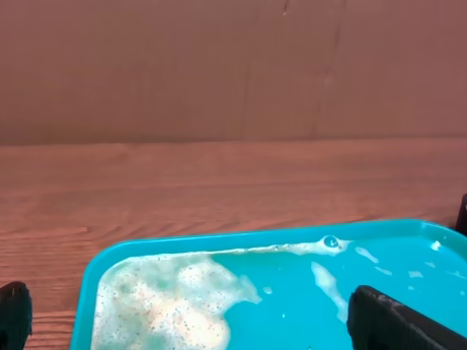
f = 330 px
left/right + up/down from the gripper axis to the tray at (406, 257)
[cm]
right: 23.3, down: 15.6

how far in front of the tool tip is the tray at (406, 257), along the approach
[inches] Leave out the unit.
8.4

